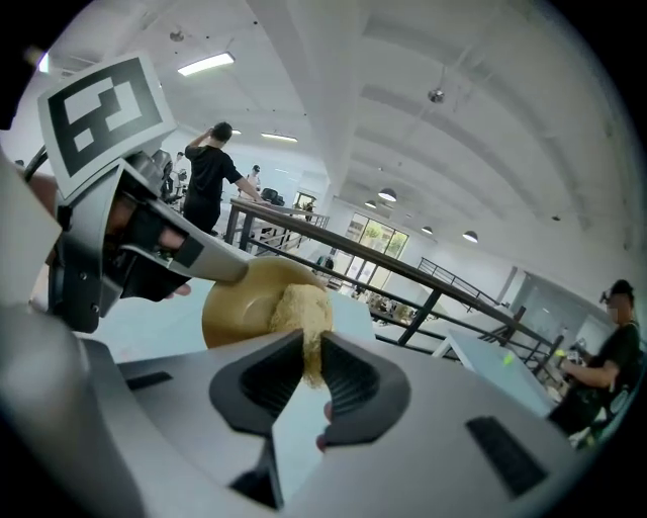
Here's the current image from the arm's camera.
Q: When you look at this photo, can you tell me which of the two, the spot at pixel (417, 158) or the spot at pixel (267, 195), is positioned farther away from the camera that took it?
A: The spot at pixel (417, 158) is deeper.
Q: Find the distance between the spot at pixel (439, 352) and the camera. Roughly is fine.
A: Around 0.8m.
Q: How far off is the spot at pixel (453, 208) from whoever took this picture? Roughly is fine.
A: Estimated at 4.5m.
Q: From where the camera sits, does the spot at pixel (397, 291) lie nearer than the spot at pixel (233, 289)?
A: No
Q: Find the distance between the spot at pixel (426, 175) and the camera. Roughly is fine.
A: The camera is 3.7m from the spot at pixel (426, 175).
